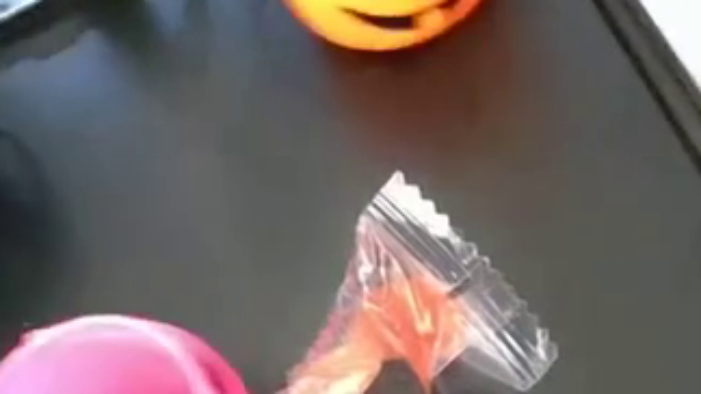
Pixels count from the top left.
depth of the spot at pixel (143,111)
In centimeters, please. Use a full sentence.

Looking through the camera, the spot at pixel (143,111) is about 54.7 cm away.

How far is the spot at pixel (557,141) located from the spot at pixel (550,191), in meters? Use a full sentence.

Taking depth into account, the spot at pixel (557,141) and the spot at pixel (550,191) are 0.034 m apart.

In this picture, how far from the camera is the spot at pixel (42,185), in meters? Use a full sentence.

The range from the camera to the spot at pixel (42,185) is 0.543 m.

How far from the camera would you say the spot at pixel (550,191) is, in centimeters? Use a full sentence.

The range from the camera to the spot at pixel (550,191) is 42.2 cm.

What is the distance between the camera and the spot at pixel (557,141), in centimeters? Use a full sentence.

Seen from the camera, the spot at pixel (557,141) lies at a depth of 43.6 cm.

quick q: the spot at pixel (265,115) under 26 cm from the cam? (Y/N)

N.

